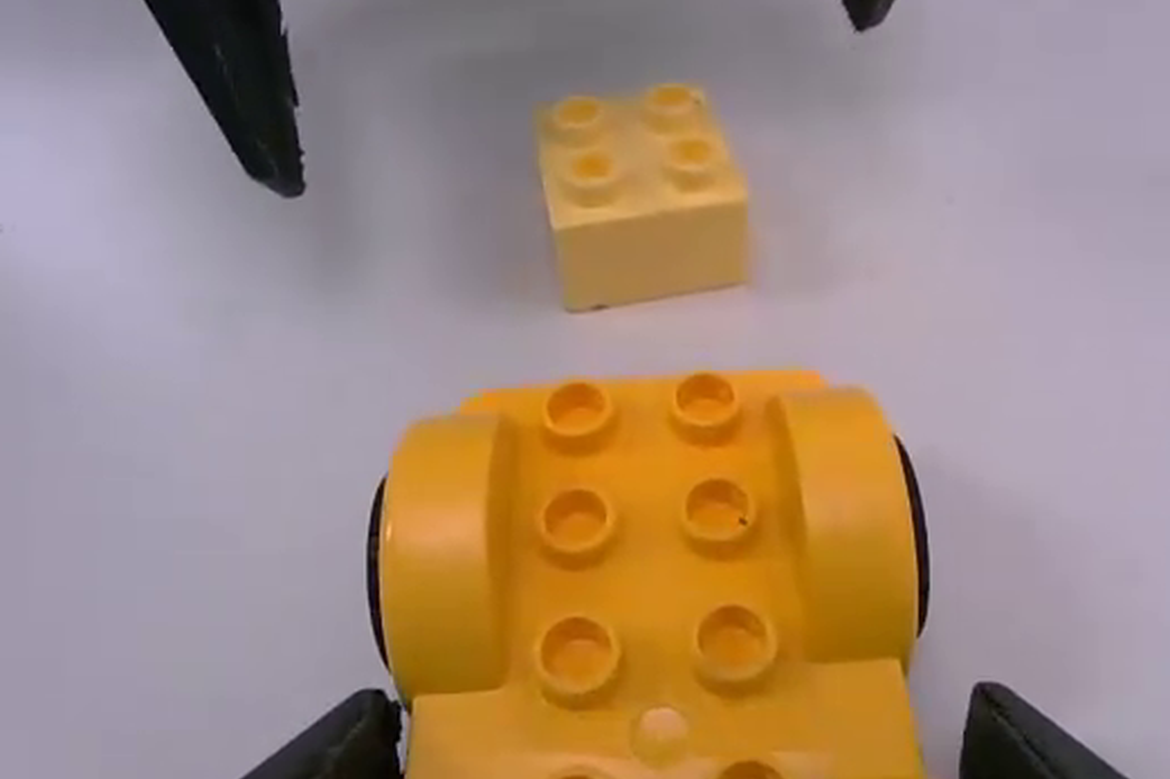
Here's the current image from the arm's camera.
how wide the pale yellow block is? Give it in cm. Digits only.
3.2
